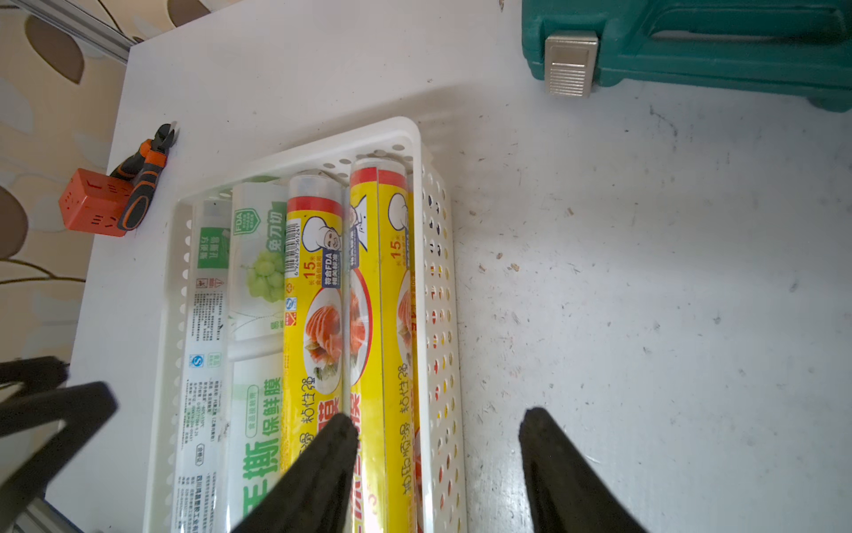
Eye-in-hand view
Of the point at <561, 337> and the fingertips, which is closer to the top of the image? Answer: The point at <561, 337>
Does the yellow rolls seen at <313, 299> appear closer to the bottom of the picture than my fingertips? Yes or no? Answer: No
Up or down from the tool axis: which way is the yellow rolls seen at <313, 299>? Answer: down
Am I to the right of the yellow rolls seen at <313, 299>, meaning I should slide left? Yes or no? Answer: Yes
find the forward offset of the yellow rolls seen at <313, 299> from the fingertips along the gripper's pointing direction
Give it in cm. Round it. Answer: 11
